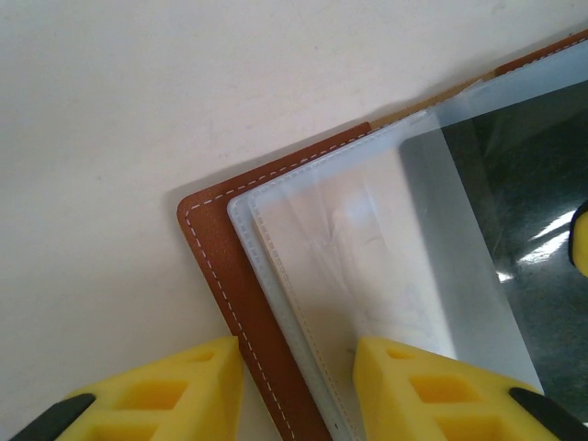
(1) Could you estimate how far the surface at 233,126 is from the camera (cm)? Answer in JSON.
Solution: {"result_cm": 9.8}
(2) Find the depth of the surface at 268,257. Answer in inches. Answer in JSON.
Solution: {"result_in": 3.7}
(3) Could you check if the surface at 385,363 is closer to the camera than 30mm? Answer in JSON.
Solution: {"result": false}
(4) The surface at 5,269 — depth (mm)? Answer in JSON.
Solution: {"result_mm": 89}
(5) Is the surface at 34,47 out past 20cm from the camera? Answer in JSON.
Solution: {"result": false}
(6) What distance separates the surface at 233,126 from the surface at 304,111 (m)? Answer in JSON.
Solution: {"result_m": 0.020}
